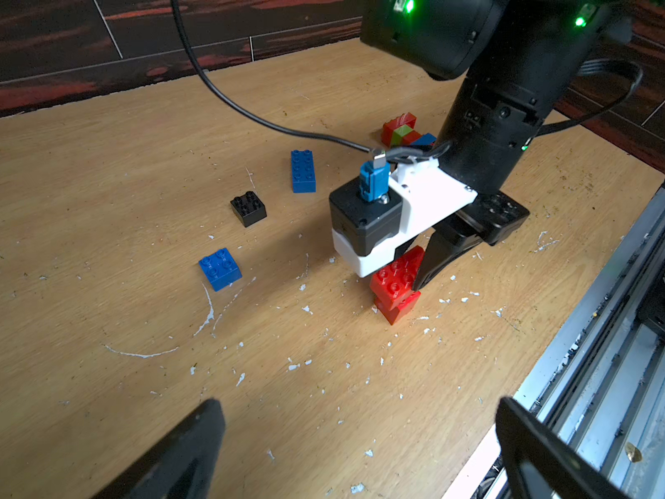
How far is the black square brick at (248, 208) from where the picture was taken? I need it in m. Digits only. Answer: 0.354
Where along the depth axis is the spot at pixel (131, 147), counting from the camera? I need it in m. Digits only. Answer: 0.429
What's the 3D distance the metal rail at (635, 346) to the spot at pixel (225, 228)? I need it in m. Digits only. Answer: 0.517
